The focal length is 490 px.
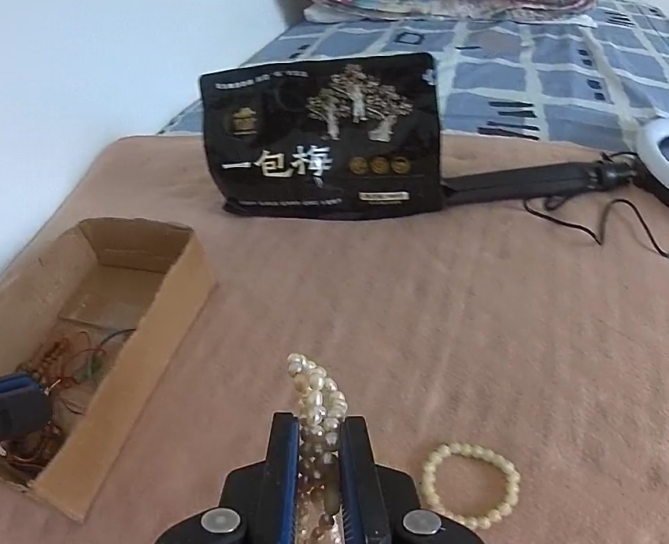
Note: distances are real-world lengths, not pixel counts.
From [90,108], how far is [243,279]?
43.8 centimetres

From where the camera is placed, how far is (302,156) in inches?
18.19

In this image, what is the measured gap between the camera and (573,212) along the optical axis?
433 mm

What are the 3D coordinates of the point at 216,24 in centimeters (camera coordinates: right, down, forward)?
(-23.5, -51.5, 88.4)

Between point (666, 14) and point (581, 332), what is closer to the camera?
point (581, 332)

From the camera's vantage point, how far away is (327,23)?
107.6cm

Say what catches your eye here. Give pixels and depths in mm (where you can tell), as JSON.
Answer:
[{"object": "bunched pearl necklace", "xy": [319, 396]}, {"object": "box", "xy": [142, 258], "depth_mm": 455}]

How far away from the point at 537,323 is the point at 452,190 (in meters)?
0.166

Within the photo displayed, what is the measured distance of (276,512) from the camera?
7.5cm

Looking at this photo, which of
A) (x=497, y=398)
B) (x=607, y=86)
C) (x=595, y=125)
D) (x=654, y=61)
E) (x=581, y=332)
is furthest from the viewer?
(x=654, y=61)

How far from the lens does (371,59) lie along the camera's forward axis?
404 millimetres

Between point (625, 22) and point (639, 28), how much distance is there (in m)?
0.045

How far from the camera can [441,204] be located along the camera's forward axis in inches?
18.23

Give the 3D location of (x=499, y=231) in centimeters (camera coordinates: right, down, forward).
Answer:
(15.3, -3.8, 43.1)

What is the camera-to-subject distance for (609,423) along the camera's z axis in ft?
0.906

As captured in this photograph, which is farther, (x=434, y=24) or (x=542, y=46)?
(x=434, y=24)

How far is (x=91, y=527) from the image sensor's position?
27.8 centimetres

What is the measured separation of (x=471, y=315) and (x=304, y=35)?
91.0 cm
